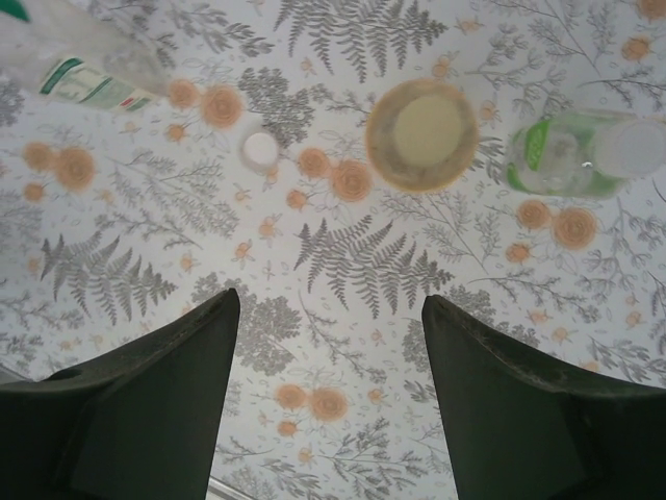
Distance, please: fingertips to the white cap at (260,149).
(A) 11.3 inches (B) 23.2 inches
A
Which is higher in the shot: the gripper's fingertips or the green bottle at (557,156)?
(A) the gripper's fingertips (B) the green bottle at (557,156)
B
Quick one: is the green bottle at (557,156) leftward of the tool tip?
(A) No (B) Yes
A
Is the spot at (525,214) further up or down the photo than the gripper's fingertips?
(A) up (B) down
A
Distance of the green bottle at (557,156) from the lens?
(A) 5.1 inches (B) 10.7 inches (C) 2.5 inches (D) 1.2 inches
B
